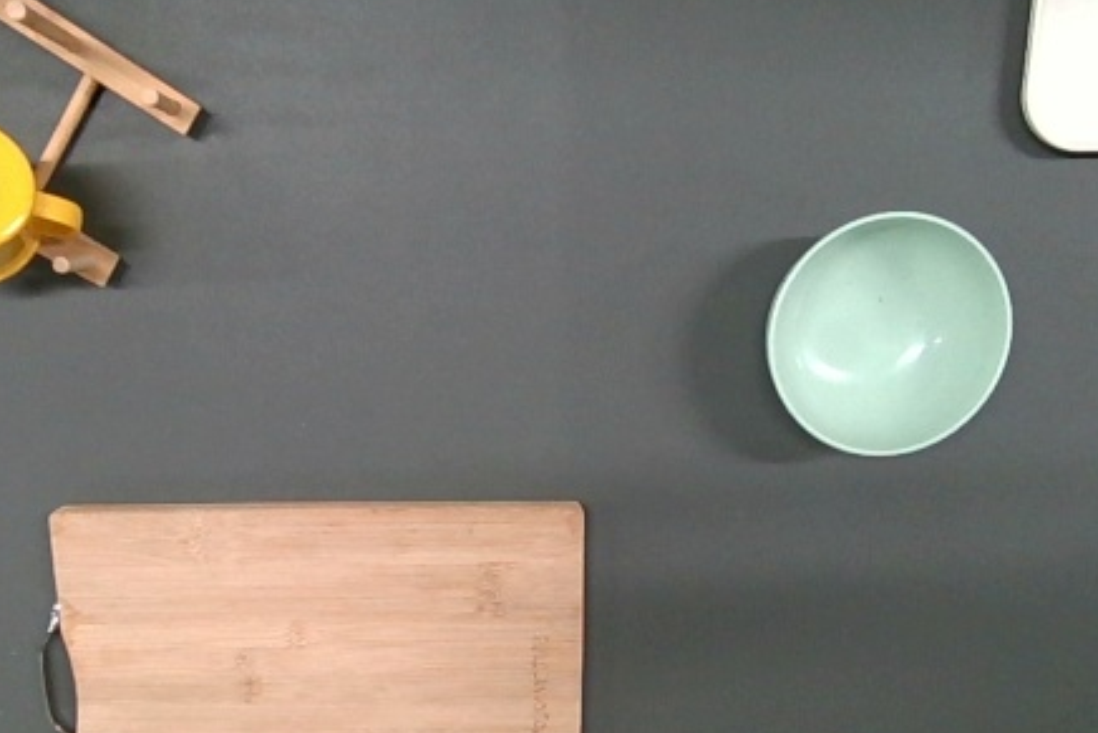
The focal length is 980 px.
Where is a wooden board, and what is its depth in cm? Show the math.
Location: (311, 676)
Endpoints: (76, 677), (580, 677)
Apparent size = 580 - 76 = 504 px
Actual size ≈ 32.4 cm
Distance from the camera = focal length · actual size / apparent size = 980 · 32.4 / 504 = 63.0 cm
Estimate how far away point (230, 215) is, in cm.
57.4
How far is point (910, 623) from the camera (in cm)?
62.8
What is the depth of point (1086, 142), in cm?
55.7
